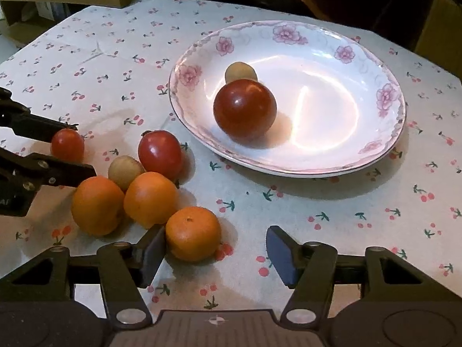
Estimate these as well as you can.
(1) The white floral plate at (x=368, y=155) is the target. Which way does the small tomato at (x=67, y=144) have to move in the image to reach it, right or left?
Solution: right
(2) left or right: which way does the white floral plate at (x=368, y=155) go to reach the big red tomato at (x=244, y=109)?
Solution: left
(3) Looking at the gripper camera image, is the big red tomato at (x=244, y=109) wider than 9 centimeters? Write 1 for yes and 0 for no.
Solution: 0
